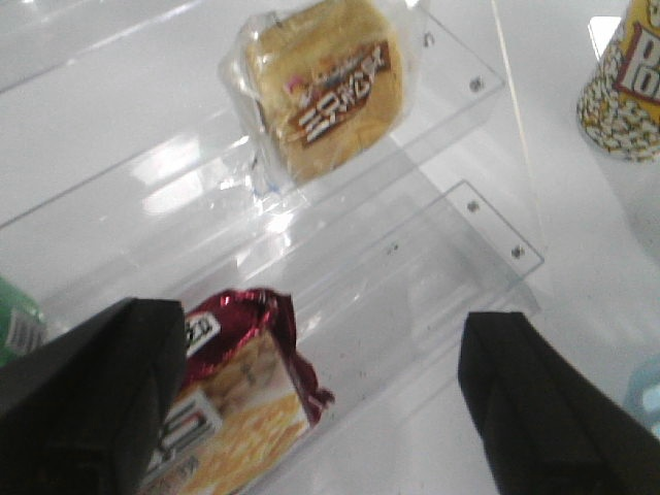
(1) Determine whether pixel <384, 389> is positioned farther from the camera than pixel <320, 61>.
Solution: yep
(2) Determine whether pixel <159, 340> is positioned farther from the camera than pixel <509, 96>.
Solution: nope
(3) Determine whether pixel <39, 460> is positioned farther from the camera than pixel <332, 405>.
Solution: nope
